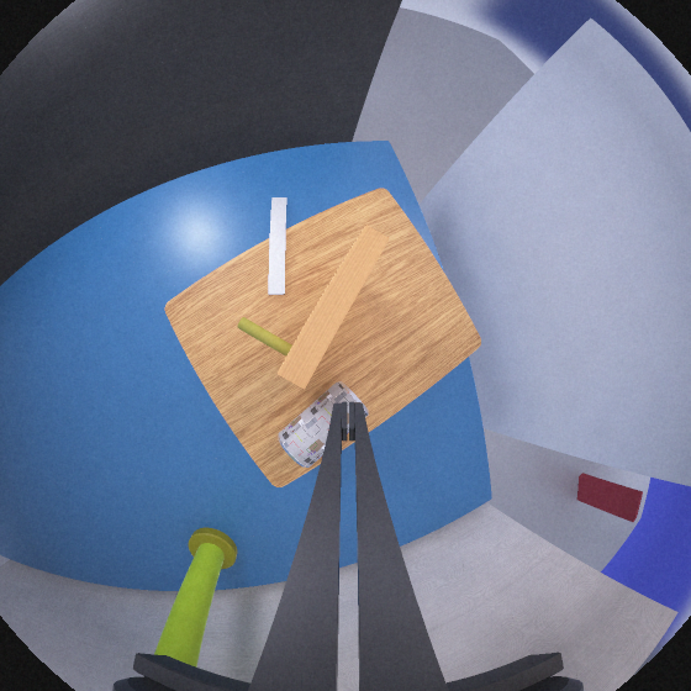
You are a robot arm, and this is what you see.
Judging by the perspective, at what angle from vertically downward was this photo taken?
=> approx. 11 deg
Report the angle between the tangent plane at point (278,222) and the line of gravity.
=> approx. 90 deg
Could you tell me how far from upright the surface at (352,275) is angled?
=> approx. 90 deg
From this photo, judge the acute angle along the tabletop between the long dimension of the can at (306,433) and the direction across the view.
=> approx. 41 deg
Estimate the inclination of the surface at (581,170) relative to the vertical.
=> approx. 0 deg
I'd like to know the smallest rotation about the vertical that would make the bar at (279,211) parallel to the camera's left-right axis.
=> approx. 87 deg
